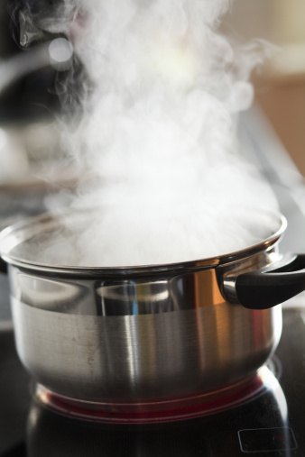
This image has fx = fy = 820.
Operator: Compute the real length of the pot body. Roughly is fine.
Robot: About 196mm.
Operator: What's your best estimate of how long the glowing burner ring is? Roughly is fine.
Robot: About 177mm.
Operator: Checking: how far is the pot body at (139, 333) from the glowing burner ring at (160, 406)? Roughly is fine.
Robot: About 72mm.
